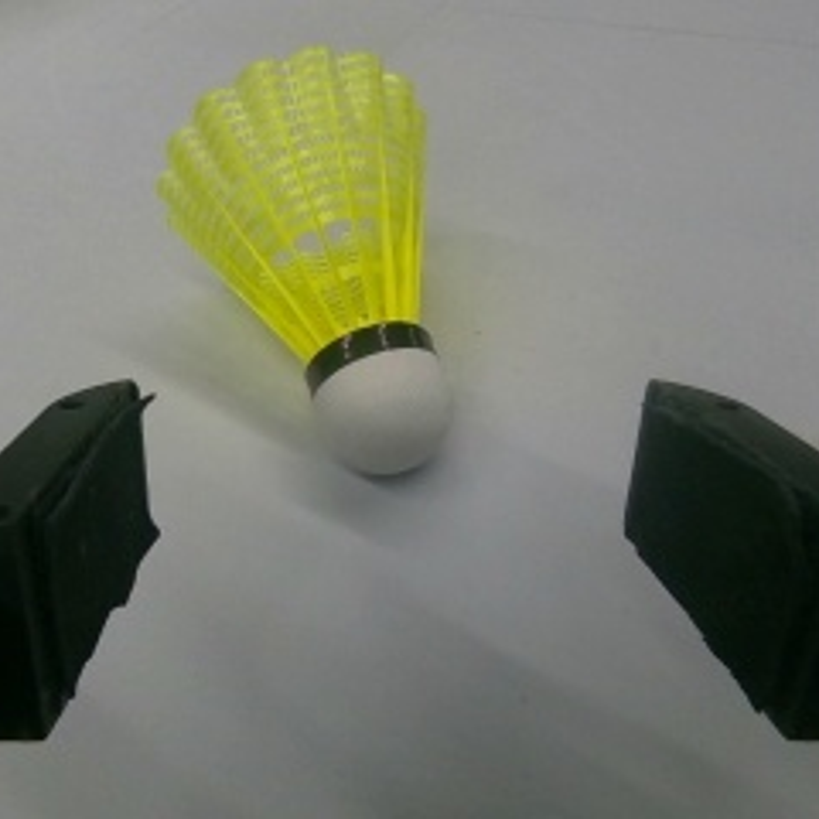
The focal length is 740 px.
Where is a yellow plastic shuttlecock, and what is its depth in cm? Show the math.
Position in the image: (291, 179)
Opposite edges: (238, 80), (440, 364)
Apparent span = sqrt((440 - 238)**2 + (364 - 80)**2) = 349 px
Actual span ~ 7.2 cm
Distance from the camera = focal length * actual span / apparent span = 740 * 7.2 / 349 = 15.3 cm
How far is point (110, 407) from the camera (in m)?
0.090
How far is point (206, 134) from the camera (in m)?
0.152
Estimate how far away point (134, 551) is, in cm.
9.3
